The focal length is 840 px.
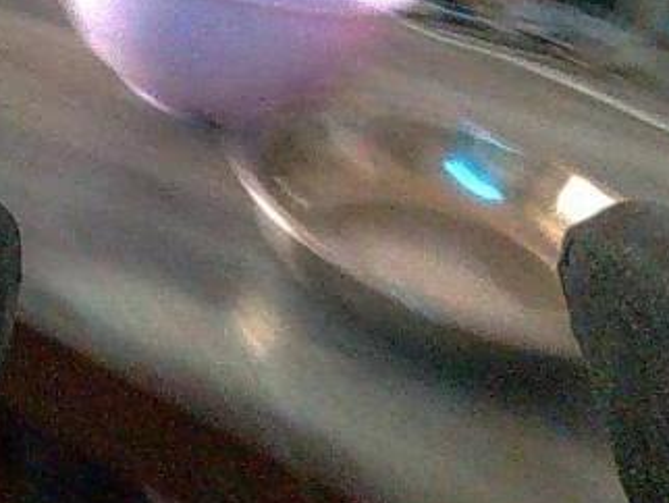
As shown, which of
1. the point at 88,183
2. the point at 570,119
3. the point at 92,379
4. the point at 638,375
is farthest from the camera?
the point at 570,119

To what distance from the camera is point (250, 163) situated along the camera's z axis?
236 mm

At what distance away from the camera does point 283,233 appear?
0.677 ft

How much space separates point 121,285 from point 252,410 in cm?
4.7

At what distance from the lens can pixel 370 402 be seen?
191 mm

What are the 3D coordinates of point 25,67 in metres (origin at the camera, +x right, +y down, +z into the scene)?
(-0.116, -0.069, 0.300)

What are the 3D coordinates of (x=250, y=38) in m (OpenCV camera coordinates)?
(-0.027, -0.067, 0.261)

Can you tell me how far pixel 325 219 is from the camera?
0.24m

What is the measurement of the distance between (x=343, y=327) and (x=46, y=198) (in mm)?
90

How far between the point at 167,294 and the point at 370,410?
5.6cm

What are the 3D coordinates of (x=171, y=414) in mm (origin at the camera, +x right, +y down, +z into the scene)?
(-36, 36, 185)

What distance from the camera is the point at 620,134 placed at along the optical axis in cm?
40.0

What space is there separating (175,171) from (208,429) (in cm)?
10.0

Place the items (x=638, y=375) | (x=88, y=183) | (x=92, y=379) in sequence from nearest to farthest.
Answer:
1. (x=638, y=375)
2. (x=92, y=379)
3. (x=88, y=183)

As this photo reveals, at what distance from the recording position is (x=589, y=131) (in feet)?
1.29

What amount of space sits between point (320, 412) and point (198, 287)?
4.7 centimetres

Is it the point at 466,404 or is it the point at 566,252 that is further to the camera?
the point at 466,404

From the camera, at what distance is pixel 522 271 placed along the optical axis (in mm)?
245

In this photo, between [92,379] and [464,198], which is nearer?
[92,379]

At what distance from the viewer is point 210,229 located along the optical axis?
23.5 centimetres

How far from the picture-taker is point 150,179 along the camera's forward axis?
250mm

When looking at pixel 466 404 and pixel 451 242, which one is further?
pixel 451 242

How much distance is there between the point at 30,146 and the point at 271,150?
0.07 meters
